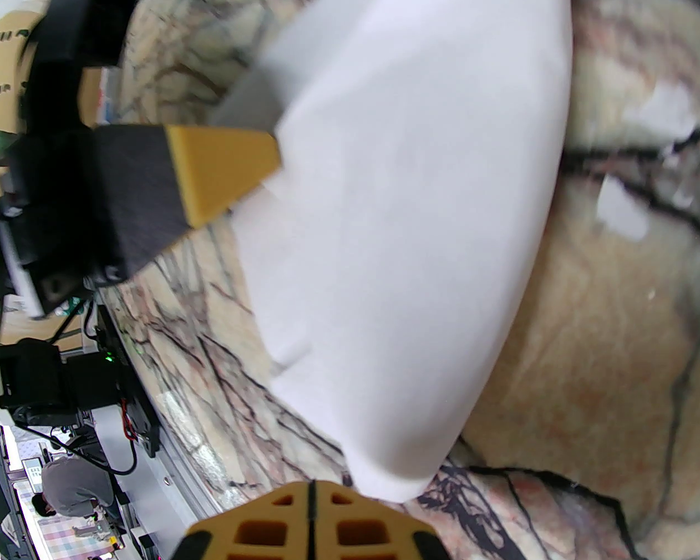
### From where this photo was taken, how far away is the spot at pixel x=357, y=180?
10.5cm

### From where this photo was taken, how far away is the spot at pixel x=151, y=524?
44.2cm

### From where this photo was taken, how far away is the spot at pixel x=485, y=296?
8.5cm

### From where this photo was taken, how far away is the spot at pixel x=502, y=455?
9.0cm

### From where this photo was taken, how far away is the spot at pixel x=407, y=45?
8.3cm

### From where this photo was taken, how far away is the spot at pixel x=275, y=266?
14.4cm

